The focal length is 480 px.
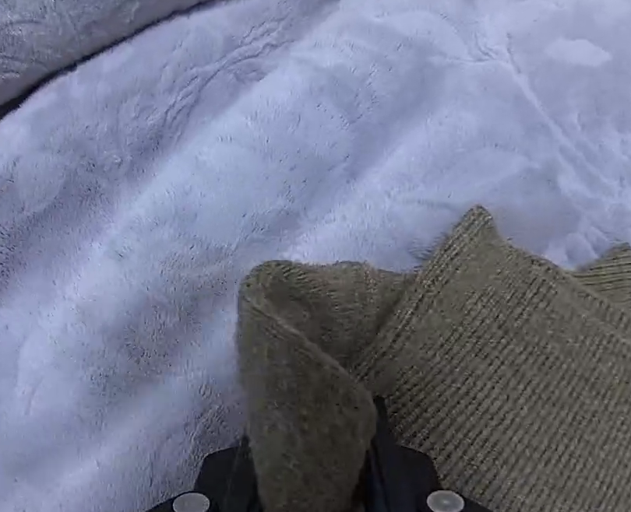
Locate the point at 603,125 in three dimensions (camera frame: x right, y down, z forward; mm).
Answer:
(106, -50, 150)

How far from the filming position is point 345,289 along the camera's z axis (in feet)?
0.400

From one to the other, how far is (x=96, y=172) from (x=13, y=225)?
40mm

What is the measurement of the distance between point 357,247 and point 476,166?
48 mm

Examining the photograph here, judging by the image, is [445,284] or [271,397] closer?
[271,397]

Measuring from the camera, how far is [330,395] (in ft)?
0.302

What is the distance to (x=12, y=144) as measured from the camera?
0.160 meters

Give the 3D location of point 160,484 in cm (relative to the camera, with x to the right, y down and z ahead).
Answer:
(-4.9, 7.2, 13.4)

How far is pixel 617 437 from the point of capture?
0.361 ft

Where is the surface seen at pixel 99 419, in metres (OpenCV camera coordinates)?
(-0.073, 0.054, 0.143)

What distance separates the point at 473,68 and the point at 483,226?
0.221ft

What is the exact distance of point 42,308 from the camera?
0.524 ft

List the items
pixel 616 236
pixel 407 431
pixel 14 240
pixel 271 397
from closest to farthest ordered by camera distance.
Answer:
pixel 271 397 < pixel 407 431 < pixel 616 236 < pixel 14 240

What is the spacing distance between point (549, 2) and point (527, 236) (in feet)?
0.382

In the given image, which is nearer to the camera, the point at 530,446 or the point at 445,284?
the point at 530,446

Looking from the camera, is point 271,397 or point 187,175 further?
point 187,175

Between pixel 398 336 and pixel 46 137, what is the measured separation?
0.150m

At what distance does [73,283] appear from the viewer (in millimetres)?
161

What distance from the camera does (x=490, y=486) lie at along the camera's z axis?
0.352 feet

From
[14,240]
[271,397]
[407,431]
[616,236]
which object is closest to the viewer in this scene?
[271,397]

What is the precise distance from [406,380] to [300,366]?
39 millimetres

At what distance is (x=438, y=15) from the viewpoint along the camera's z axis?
17.4 centimetres

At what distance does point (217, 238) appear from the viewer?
15.6 centimetres
